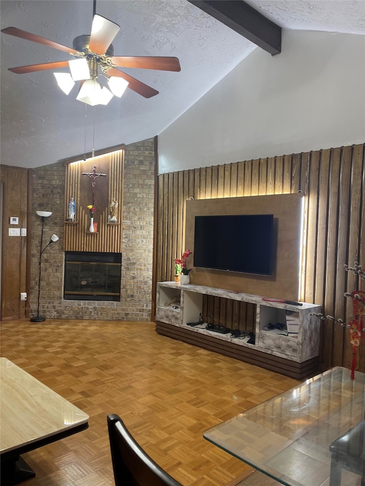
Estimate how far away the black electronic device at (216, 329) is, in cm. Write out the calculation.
Edges: (206, 325), (230, 332)
Actual span ≈ 33.0 cm
Span in the image = √((230 − 206)² + (332 − 325)²) = 25 px
Focal length ≈ 360 px
Depth = focal length × actual span ÷ span in the image = 360 × 33.0 ÷ 25 = 475.2 cm
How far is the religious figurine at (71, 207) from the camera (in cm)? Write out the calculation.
Edges: (71, 197), (71, 221)
Actual span ≈ 39.7 cm
Span in the image = 221 − 197 = 24 px
Depth = focal length × actual span ÷ span in the image = 360 × 39.7 ÷ 24 = 595.5 cm
